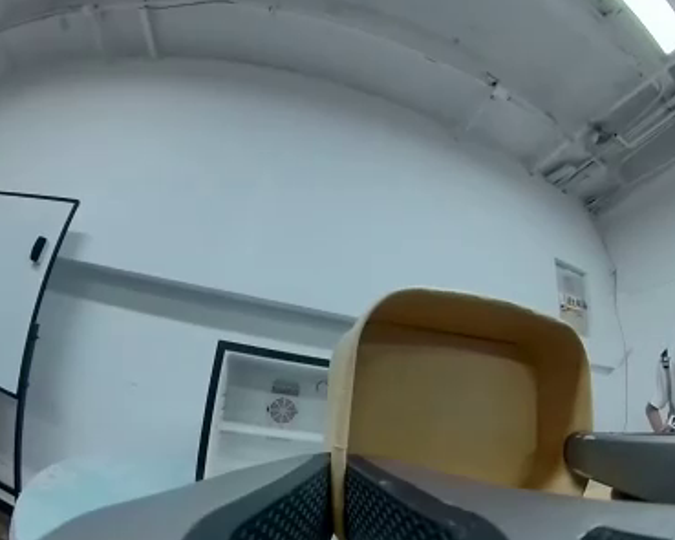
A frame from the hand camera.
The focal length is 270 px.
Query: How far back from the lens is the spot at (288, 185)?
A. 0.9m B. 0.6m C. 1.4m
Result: C
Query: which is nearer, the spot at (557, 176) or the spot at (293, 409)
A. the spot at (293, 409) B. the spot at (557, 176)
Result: A
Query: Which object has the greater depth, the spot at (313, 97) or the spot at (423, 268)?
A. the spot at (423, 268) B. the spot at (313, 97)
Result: B
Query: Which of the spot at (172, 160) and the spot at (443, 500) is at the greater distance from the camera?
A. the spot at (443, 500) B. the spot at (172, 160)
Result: B
